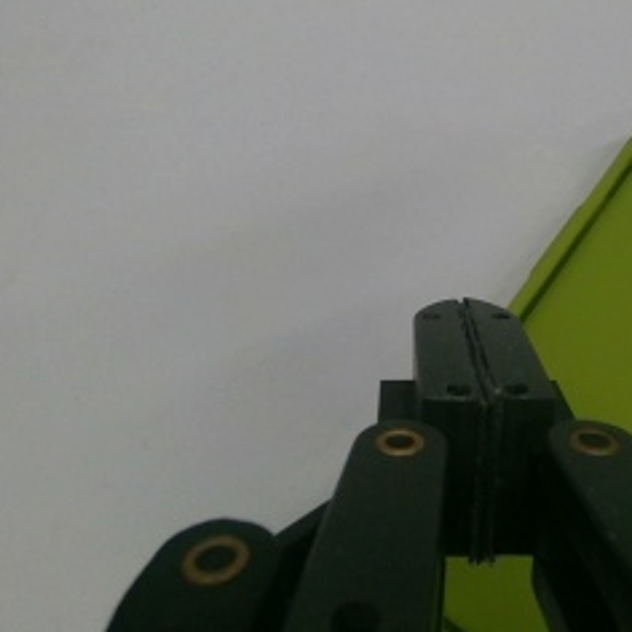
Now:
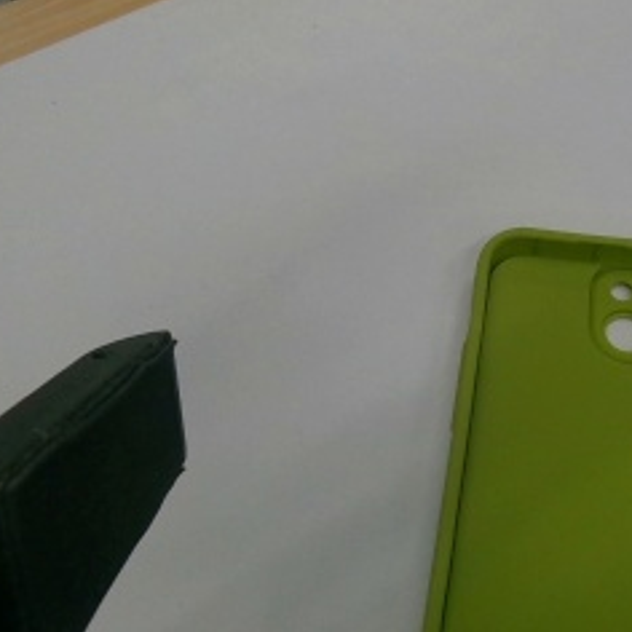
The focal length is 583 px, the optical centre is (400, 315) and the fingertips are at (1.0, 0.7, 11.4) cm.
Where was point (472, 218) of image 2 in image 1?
[624, 113]
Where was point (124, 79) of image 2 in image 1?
out of view
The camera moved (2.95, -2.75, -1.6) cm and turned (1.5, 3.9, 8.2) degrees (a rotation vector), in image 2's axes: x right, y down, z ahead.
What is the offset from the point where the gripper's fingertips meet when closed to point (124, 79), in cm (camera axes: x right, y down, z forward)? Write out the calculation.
In image 1: out of view, so can't triangulate
Depth by eye ~ 26.8 cm
Right of the camera ~ -12.8 cm
Down from the camera ~ -11.0 cm
From the fingertips = (right, down, depth) - fingertips = (-12.8, -11.0, 26.8) - (1.0, 0.7, 11.4) = (-13.8, -11.7, 15.4) cm
Is that point where the fingertips would close? no
